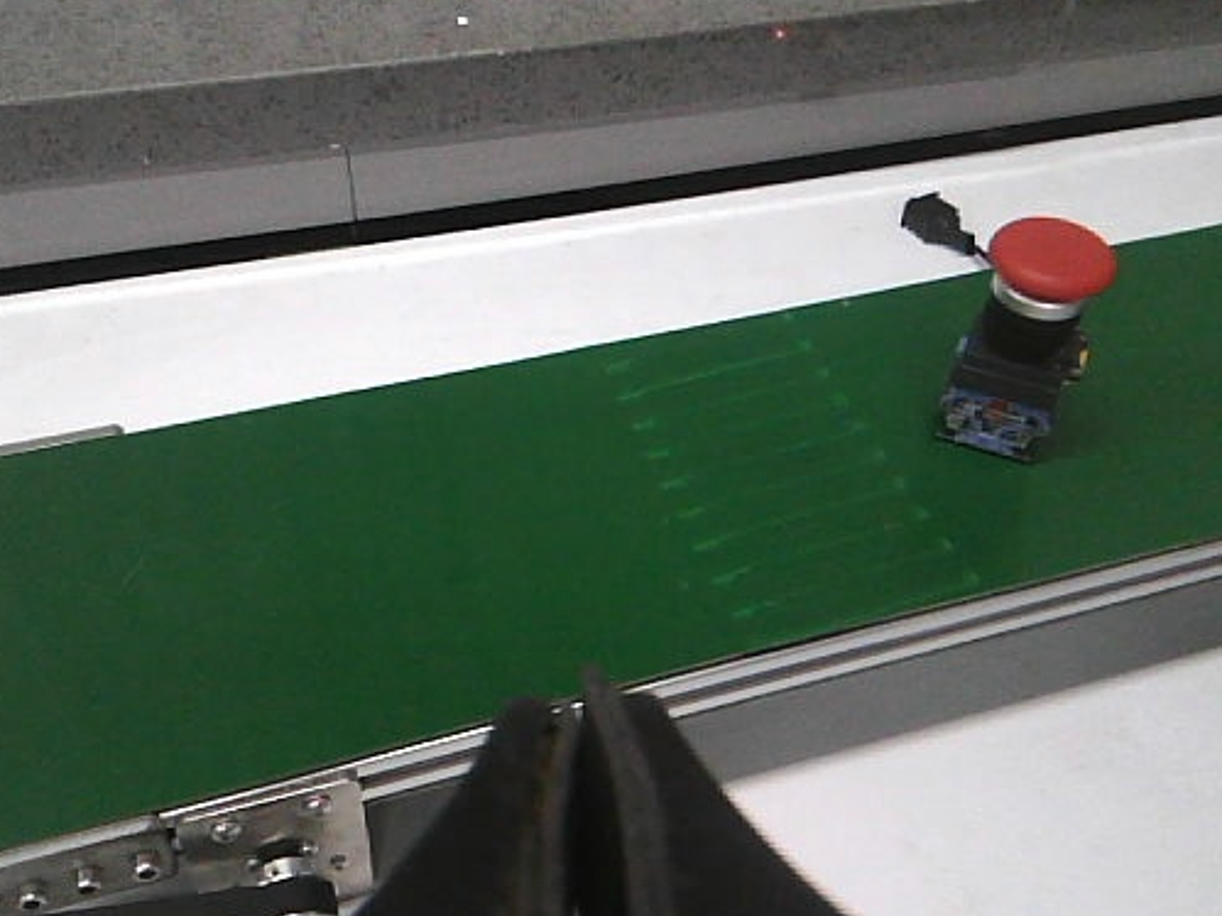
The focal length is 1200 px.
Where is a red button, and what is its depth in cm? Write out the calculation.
Pixel: (1056, 260)
Endpoints: (993, 260), (1115, 260)
Size in pixels = 1115 - 993 = 122 px
Actual size ~ 3.6 cm
Depth = focal length * actual size / size in pixels = 1200 * 3.6 / 122 = 35.4 cm
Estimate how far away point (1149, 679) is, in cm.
43.8
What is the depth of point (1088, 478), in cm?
40.8
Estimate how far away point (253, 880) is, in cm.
33.8
